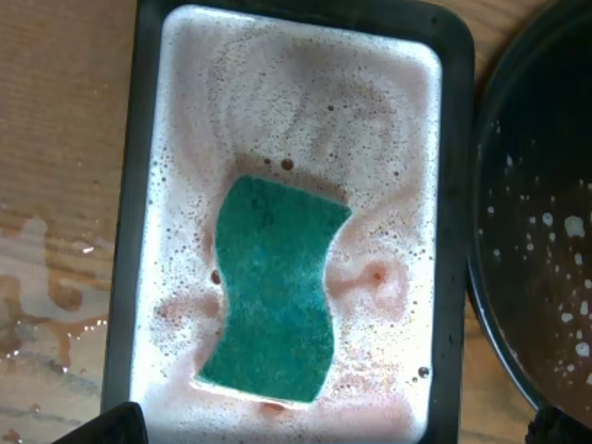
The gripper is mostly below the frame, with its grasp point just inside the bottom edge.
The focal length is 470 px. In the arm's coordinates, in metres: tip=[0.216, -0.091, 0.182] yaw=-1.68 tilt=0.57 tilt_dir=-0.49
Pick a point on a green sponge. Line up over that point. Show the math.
Green sponge: at (278, 226)
Where the gripper would land: (263, 342)
Error right in the picture ~ 0.006 m
Error up in the picture ~ 0.065 m
Picture right, in the arm's axes = (cos(yaw), sin(yaw)) = (cos(-1.68), sin(-1.68)) = (-0.109, -0.994)
Picture up, in the arm's axes = (-sin(yaw), cos(yaw)) = (0.994, -0.109)
Move = error right * picture right + error up * picture up = 0.006 * (-0.109, -0.994) + 0.065 * (0.994, -0.109) = (0.064, -0.013) m
New position = tip + move = (0.216, -0.091) + (0.064, -0.013) = (0.280, -0.104) m
Distance to move = sqrt(0.064**2 + (-0.013)**2) = 0.065 m
Lined up before moving (within 0.02 m)? 0.065 >= 0.02, so no
